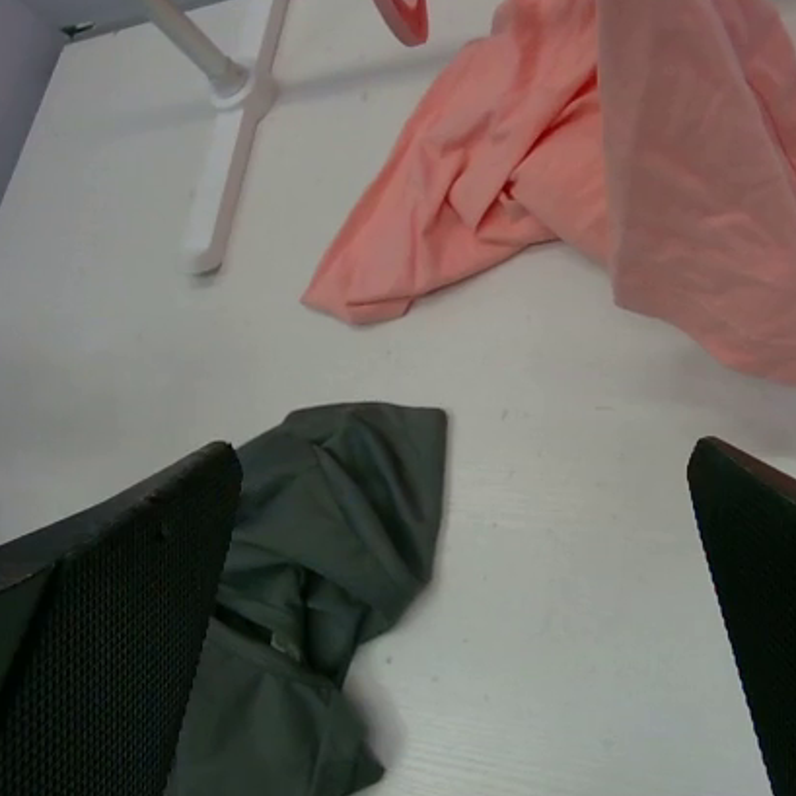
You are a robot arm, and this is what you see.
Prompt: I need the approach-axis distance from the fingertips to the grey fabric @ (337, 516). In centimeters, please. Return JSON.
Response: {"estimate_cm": 13.2}

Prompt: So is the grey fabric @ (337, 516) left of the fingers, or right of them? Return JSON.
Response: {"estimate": "left"}

